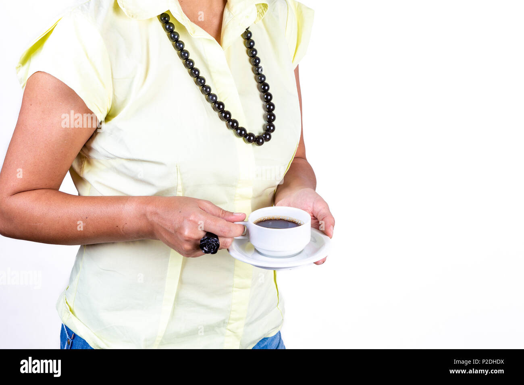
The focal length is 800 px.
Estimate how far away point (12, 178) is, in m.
1.132
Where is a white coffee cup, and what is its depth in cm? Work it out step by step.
Position in the image: (278, 235)
Opposite edges: (236, 237), (310, 231)
Span in pixels = √((310 − 236)² + (237 − 231)²) = 74 px
Real span ≈ 11.0 cm
Depth = focal length × real span / span in pixels = 800 × 11.0 / 74 = 118.9 cm
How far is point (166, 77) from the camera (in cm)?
117.7
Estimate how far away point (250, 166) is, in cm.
123.1
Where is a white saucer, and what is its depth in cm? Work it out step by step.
Position in the image: (282, 261)
Opposite edges: (232, 256), (328, 250)
Span in pixels = √((328 − 232)² + (256 − 250)²) = 96 px
Real span ≈ 14.2 cm
Depth = focal length × real span / span in pixels = 800 × 14.2 / 96 = 118.3 cm
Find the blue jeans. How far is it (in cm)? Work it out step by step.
Position in the image: (82, 344)
Opposite edges: (60, 339), (283, 342)
Span in pixels = √((283 − 60)² + (342 − 339)²) = 223 px
Real span ≈ 36.0 cm
Depth = focal length × real span / span in pixels = 800 × 36.0 / 223 = 129.1 cm
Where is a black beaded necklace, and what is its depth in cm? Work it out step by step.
Position in the image: (214, 98)
Opposite edges: (162, 14), (272, 131)
Span in pixels = √((272 − 162)² + (131 − 14)²) = 161 px
Real span ≈ 24.5 cm
Depth = focal length × real span / span in pixels = 800 × 24.5 / 161 = 121.7 cm
